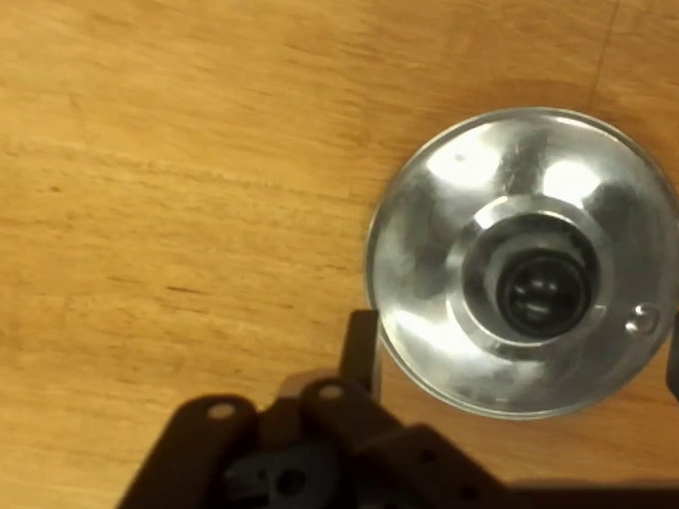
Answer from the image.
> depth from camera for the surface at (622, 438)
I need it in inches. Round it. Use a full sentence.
From the lens, the surface at (622, 438) is about 8 inches away.
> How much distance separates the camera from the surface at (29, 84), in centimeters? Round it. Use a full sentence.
Measured from the camera, the surface at (29, 84) is 20 centimeters away.
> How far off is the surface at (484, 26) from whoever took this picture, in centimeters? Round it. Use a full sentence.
Looking through the camera, the surface at (484, 26) is about 18 centimeters away.
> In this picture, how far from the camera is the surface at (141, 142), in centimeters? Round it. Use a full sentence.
The camera sees the surface at (141, 142) at a depth of 20 centimeters.
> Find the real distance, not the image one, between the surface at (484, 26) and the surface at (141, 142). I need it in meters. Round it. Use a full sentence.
The vector from the surface at (484, 26) to the surface at (141, 142) has a length of 0.10 meters.
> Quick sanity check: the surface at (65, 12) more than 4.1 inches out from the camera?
yes
